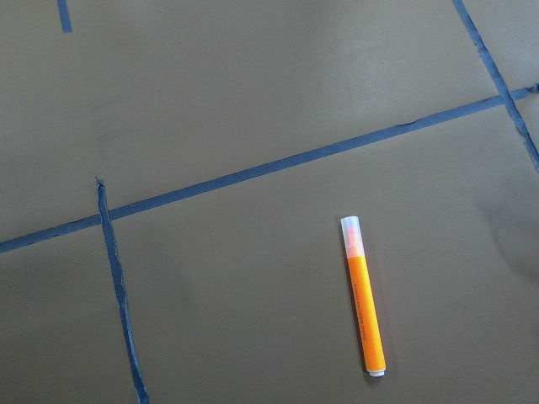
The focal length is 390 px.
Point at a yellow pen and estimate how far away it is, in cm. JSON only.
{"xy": [373, 353], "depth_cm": 32.5}
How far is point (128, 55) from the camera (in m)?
0.402
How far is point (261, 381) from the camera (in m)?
0.327
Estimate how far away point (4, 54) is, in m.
0.407
